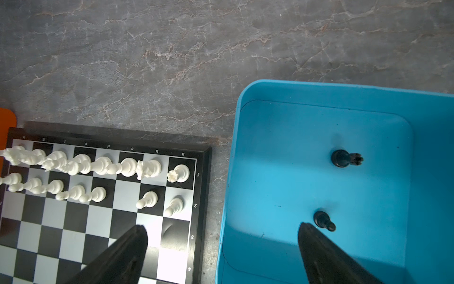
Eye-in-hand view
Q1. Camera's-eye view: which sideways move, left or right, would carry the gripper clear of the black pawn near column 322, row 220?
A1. Left

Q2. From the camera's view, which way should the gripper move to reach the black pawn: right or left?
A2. Right

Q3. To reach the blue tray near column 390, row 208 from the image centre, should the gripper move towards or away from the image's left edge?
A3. Away from

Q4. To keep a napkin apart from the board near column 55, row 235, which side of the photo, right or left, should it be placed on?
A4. Right

